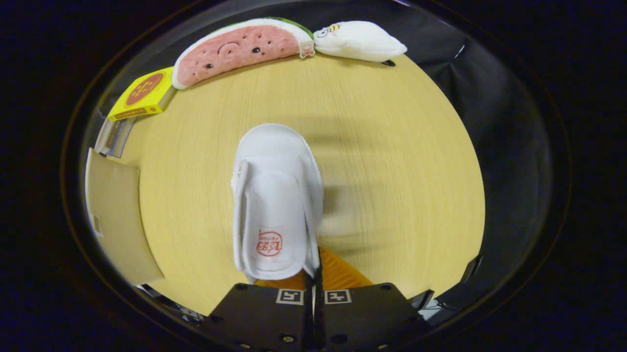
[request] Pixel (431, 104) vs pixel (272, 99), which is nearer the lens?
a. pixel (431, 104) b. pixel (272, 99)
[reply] b
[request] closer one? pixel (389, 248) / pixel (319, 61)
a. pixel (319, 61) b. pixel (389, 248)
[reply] b
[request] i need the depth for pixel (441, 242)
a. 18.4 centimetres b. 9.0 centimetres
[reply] a
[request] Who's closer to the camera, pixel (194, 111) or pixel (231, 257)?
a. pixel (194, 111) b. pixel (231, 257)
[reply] b
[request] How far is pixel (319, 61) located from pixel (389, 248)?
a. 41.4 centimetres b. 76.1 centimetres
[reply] a
